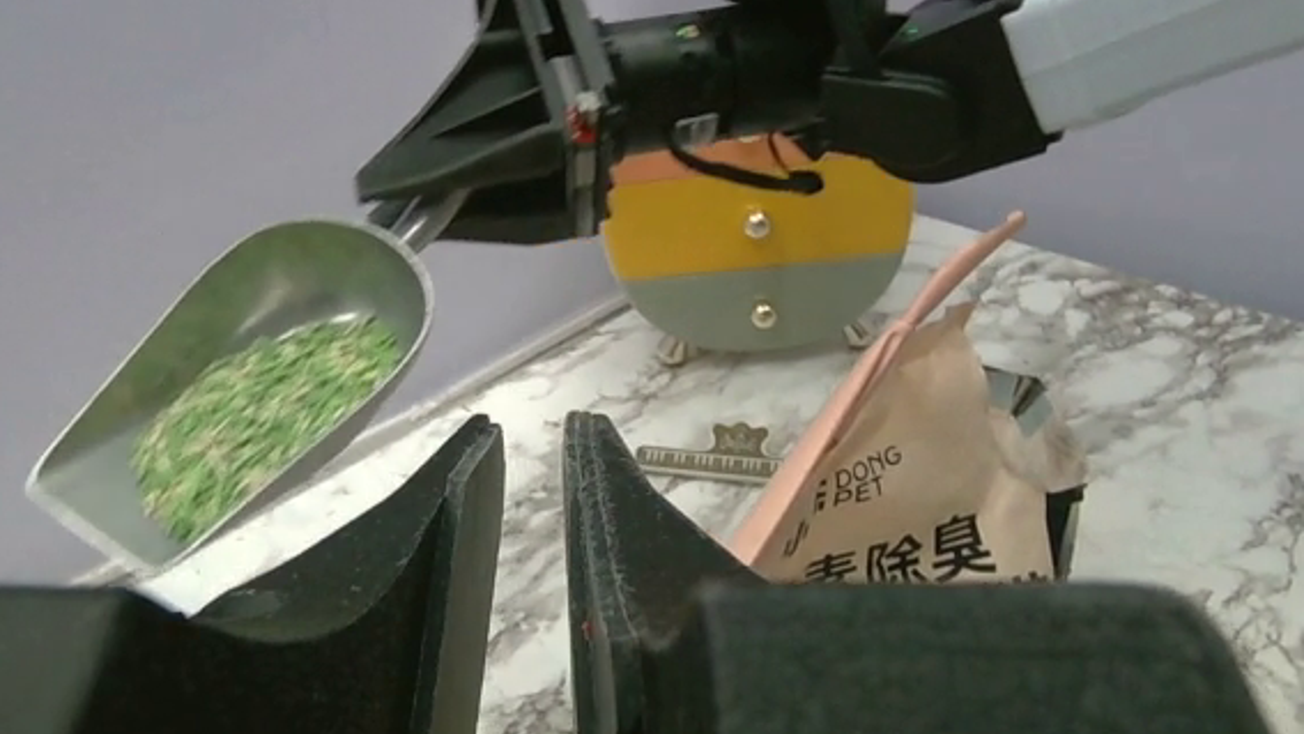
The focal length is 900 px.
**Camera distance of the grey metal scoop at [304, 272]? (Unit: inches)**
12.9 in.

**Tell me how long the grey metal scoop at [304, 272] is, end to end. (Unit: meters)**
0.162 m.

